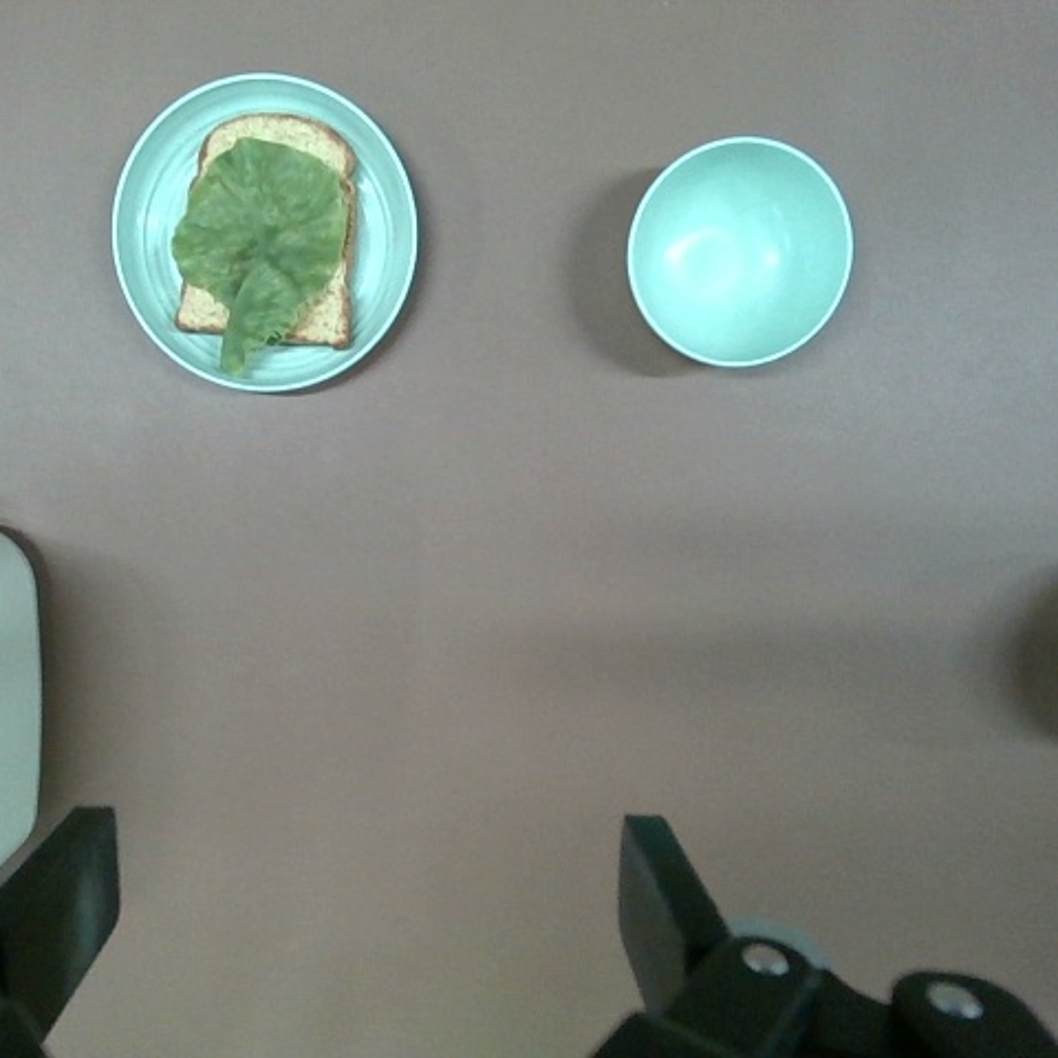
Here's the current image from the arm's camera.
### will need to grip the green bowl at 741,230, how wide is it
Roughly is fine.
around 13cm

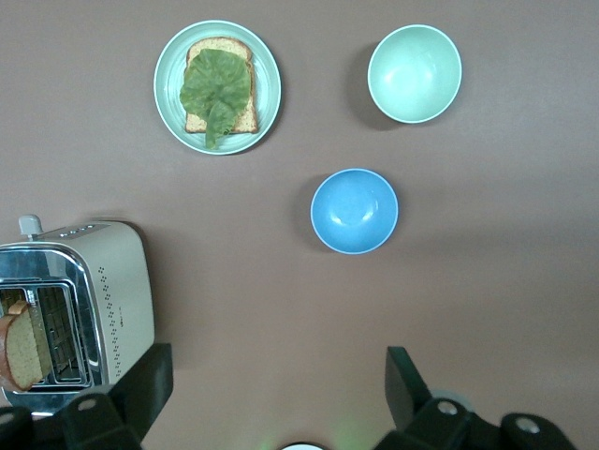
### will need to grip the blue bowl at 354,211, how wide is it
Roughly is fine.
around 14cm

